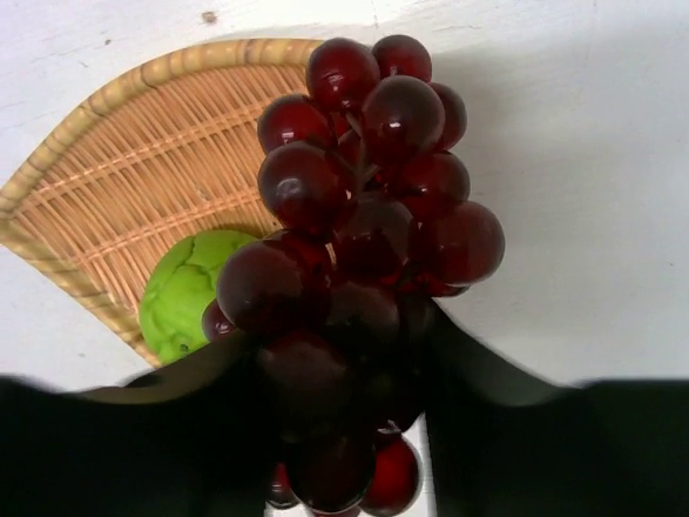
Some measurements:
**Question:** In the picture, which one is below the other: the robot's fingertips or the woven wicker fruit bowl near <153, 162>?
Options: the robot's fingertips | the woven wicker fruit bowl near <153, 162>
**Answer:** the robot's fingertips

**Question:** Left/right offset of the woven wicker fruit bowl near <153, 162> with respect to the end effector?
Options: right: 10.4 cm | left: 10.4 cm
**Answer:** left: 10.4 cm

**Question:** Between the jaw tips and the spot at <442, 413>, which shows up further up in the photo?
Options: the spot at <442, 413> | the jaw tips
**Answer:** the jaw tips

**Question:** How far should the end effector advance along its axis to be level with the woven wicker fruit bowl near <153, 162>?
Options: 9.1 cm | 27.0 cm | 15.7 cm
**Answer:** 9.1 cm

